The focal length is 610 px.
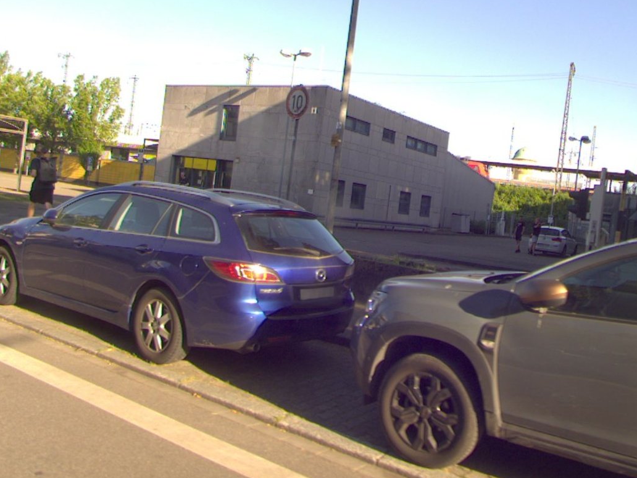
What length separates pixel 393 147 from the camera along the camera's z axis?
3520 cm

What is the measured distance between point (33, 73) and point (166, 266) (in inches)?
2182

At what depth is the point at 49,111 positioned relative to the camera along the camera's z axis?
51362 millimetres

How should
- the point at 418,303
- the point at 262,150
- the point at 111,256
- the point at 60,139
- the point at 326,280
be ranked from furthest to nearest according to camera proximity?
the point at 60,139, the point at 262,150, the point at 111,256, the point at 326,280, the point at 418,303

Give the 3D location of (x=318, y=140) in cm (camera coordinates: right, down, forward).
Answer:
(4, -471, 3028)

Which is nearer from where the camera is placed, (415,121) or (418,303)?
(418,303)

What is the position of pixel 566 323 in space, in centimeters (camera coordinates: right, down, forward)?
(137, 46, 324)

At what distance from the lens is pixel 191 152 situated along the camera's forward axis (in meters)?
36.2

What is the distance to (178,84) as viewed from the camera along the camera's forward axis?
3717cm

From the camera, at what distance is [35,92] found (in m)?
50.2

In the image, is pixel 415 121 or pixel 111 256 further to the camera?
pixel 415 121

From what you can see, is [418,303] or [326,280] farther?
[326,280]

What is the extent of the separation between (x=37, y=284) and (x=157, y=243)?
1958mm

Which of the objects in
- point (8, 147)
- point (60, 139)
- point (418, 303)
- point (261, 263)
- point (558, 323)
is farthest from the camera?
point (8, 147)

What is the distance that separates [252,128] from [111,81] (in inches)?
738

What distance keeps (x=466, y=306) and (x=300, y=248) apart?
2.26m

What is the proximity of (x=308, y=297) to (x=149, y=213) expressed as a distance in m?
1.98

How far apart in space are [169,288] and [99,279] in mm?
893

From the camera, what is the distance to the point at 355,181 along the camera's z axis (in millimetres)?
32756

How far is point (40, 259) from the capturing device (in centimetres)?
665

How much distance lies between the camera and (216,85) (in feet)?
114

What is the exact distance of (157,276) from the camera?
5478 millimetres

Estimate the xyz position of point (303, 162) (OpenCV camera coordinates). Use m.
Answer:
(-0.66, -3.73, 30.79)
